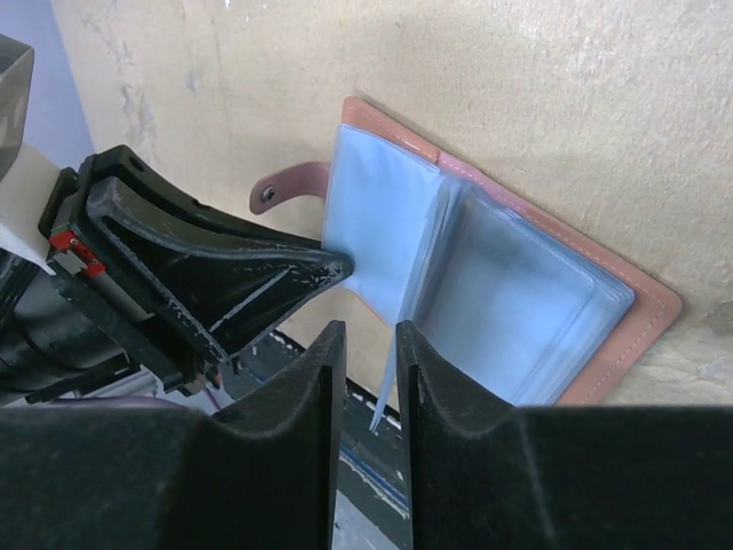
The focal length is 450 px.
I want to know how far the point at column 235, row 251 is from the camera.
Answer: 0.200 m.
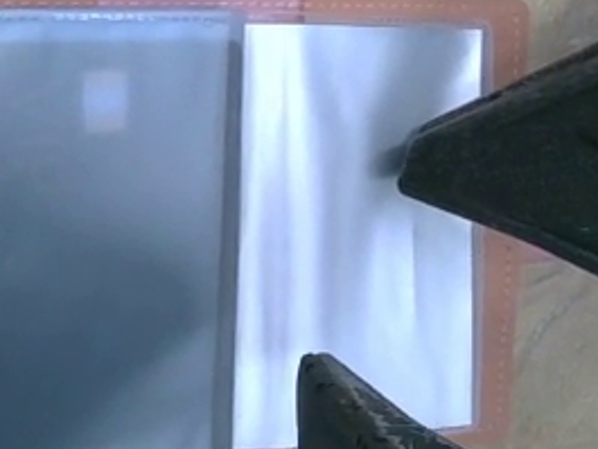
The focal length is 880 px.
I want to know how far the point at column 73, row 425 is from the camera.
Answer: 0.163 m.
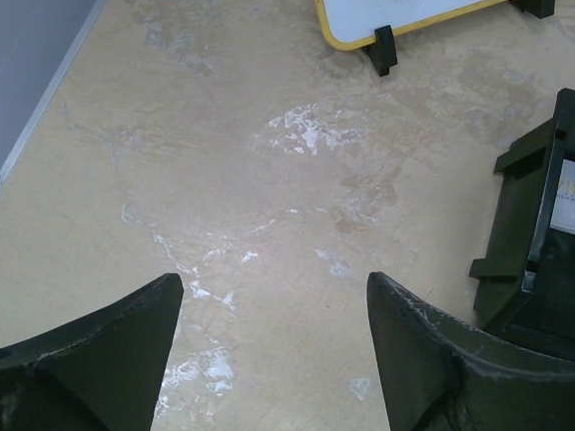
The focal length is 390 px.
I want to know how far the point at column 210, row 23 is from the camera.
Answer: 0.353 m.
